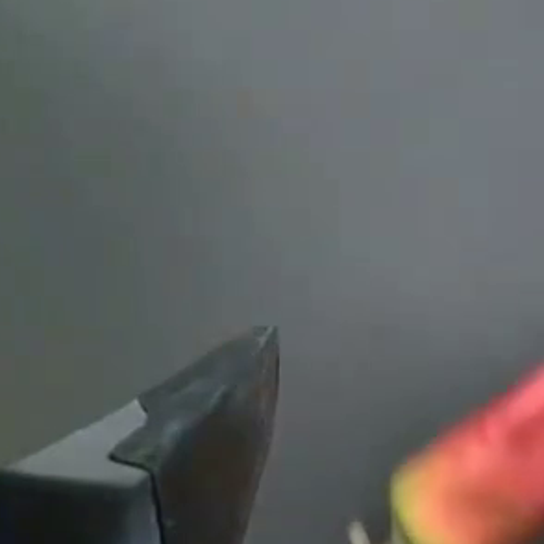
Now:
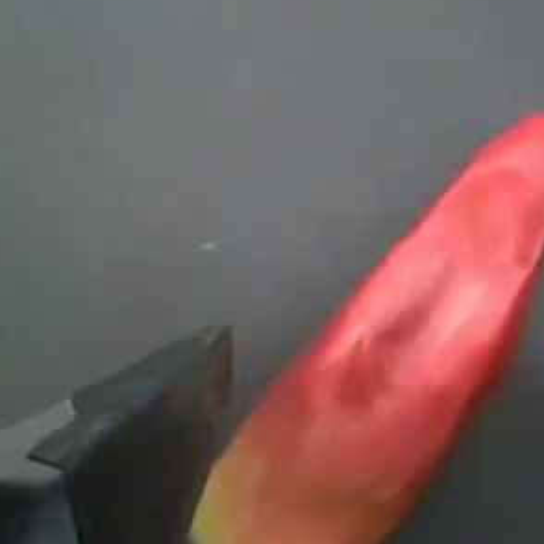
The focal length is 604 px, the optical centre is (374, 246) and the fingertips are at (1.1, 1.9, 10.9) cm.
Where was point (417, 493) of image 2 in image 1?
[543, 520]
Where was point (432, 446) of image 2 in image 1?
out of view
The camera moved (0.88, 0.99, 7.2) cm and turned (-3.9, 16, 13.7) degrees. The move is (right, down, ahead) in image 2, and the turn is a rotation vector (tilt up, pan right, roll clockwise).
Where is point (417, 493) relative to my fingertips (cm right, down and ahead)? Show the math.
Same point in image 1: (543, 520)
Lens distortion: small
With the camera's turn undone = (543, 520) rotated by (3.9, -16, -13.7) degrees = (420, 435)
Disparity in y = 435 - 493 = -58 px
Pixels from centre = 435 - 246 = 189 px
Depth = (focal length · move down - pixels from centre · move ahead) / disparity = (604 · 0.99 - 189 · 7.2) / (-58) = (597.96 - 1360.8) / (-58) = -762.84 / (-58) = 13.2 cm
Right of the camera = (x - centre x) · depth / focal length = (417 - 374) · 13.2 / 604 = 0.9 cm
Down from the camera = (y - centre y) · depth / focal length = (493 - 246) · 13.2 / 604 = 5.4 cm
From the fingertips = (right, down, depth) - fingertips = (0.9, 5.4, 13.2) - (1.1, 1.9, 10.9) = (-0.2, 3.5, 2.3) cm
Between the fingers? no
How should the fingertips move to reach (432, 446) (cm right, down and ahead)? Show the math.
Same point in image 1: out of view, so can't triangulate
Depth ≈ 11.9 cm
Right of the camera = (x - centre x) · depth / focal length = (432 - 374) · 11.9 / 604 = 1.1 cm
Down from the camera = (y - centre y) · depth / focal length = (446 - 246) · 11.9 / 604 = 3.9 cm
From the fingertips = (right, down, depth) - fingertips = (1.1, 3.9, 11.9) - (1.1, 1.9, 10.9) = (0.0, 2.0, 1.0) cm
Between the fingers? no
